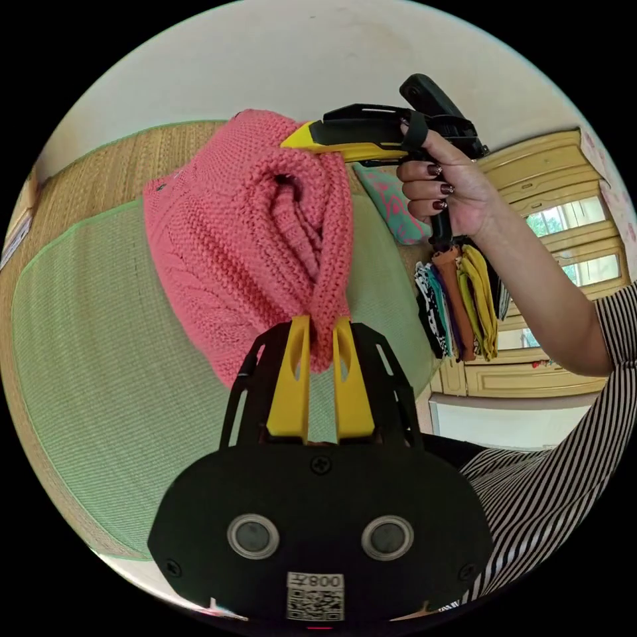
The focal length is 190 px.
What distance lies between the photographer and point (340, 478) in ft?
0.143

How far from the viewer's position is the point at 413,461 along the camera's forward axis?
0.151 ft

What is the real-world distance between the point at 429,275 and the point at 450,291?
0.098 m

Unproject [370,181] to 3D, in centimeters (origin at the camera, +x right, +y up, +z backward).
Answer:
(17.4, 50.6, -52.6)

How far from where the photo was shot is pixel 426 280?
581mm

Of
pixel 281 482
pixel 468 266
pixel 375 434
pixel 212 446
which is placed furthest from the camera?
pixel 468 266

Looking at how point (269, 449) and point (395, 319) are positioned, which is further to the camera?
point (395, 319)

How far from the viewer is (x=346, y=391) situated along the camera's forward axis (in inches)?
3.05

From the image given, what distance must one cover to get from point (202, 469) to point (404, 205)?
709 millimetres

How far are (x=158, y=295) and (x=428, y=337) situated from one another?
0.733 metres

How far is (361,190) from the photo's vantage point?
529 millimetres

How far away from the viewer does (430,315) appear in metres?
0.583

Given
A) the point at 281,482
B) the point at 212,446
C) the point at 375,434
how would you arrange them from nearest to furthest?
the point at 281,482
the point at 375,434
the point at 212,446

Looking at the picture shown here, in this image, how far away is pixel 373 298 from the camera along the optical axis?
18.19 inches

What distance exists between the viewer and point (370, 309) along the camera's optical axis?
0.449 metres

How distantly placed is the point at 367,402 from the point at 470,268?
602mm

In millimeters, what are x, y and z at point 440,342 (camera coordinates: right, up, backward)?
(425, -58, -585)

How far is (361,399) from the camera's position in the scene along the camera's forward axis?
0.243 feet

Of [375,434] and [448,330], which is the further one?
[448,330]

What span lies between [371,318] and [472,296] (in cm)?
36.7

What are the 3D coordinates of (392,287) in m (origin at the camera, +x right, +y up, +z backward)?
(0.208, 0.111, -0.515)

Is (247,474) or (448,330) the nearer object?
(247,474)

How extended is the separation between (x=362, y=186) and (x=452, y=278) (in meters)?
0.437
